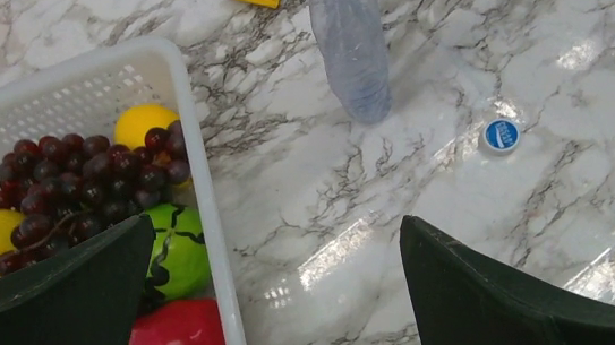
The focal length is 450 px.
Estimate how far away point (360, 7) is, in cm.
26.1
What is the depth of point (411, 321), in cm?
36.2
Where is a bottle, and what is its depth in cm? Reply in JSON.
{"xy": [343, 5], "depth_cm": 25.2}
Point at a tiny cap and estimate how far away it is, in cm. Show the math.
Location: (500, 135)
Edge pixels: (484, 128), (517, 144)
Apparent size = √((517 − 484)² + (144 − 128)²) = 37 px
Real size ≈ 2.8 cm
Distance = focal length × real size ÷ apparent size = 450 × 2.8 ÷ 37 = 34.1 cm
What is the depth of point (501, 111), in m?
0.383
